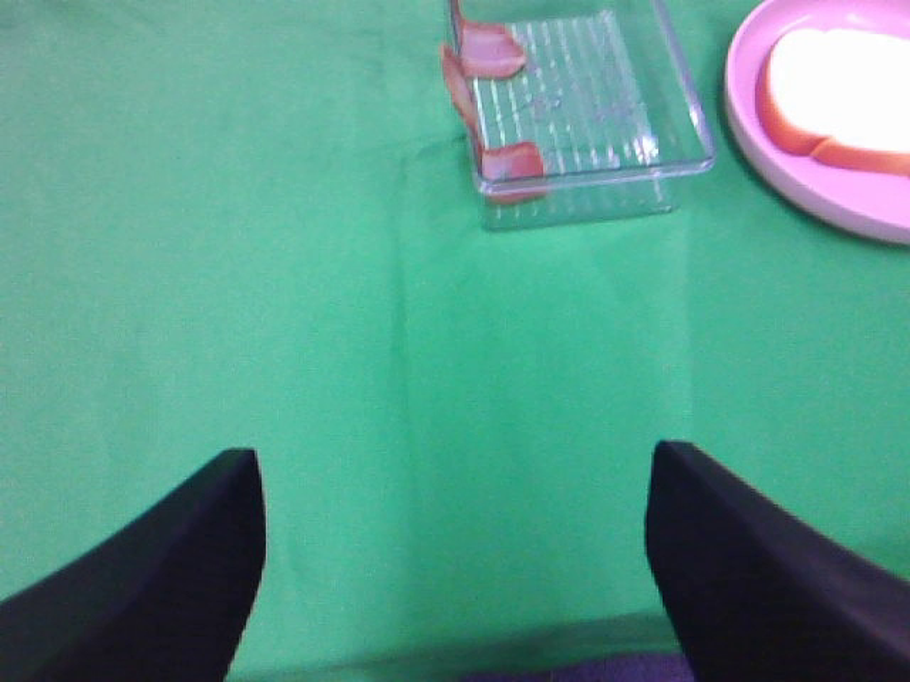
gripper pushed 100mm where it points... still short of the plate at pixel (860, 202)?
Yep
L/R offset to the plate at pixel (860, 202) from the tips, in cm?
right 24.8
